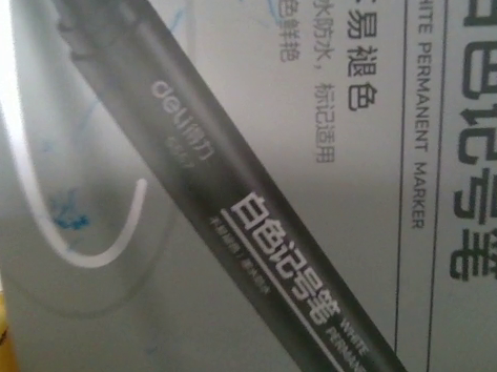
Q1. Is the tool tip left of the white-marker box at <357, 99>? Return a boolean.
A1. True

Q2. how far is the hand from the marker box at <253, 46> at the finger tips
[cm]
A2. 6.1

